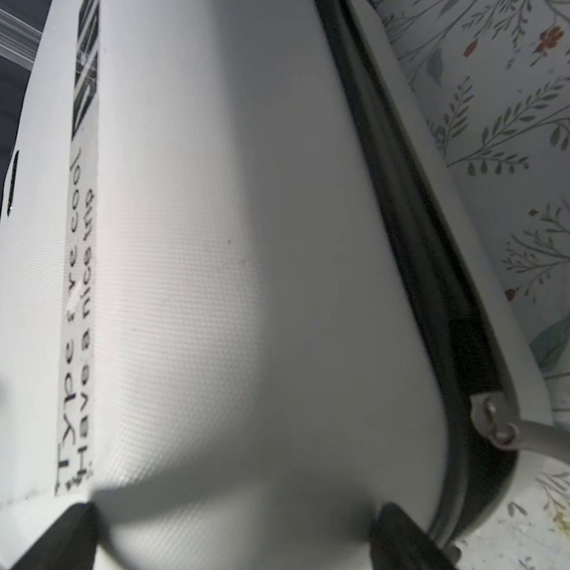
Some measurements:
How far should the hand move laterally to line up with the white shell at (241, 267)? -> 3 millimeters to the right
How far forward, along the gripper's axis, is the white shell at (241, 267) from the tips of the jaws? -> 23 millimeters
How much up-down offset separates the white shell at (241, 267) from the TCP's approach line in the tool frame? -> 54 millimeters up
